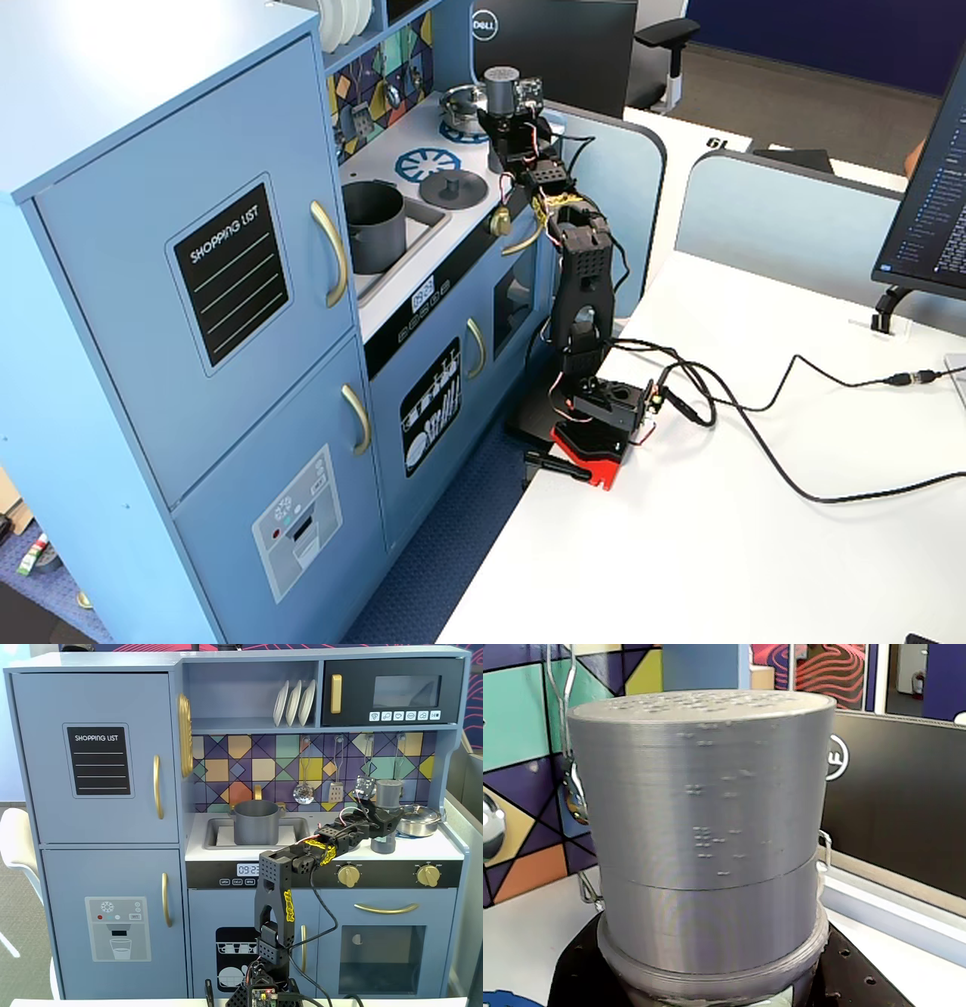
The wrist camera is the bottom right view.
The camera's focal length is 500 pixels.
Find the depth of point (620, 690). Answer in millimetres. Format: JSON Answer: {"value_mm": 288}
